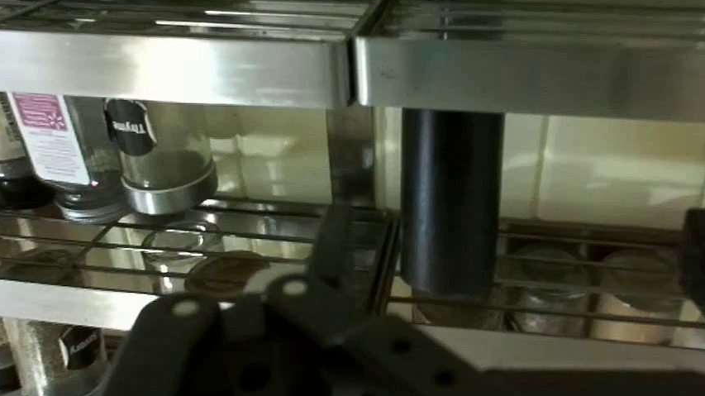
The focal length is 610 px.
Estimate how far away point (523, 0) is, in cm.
27.0
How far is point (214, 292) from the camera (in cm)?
28.5
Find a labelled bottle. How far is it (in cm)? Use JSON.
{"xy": [73, 154], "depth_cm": 28.5}
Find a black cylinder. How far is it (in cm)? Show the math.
Location: (451, 140)
Edge pixels: (402, 200), (498, 205)
Size in pixels = √((498 − 402)² + (205 − 200)²) = 96 px
True size ≈ 3.8 cm
Distance from the camera = focal length × true size ÷ size in pixels = 610 × 3.8 ÷ 96 = 24.1 cm
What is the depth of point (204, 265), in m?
0.30
